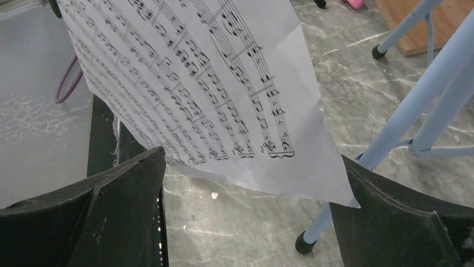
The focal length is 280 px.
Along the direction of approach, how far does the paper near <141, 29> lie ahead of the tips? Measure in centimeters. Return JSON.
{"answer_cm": 5.7}
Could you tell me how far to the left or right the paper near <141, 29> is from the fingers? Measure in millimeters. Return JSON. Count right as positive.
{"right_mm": -57}
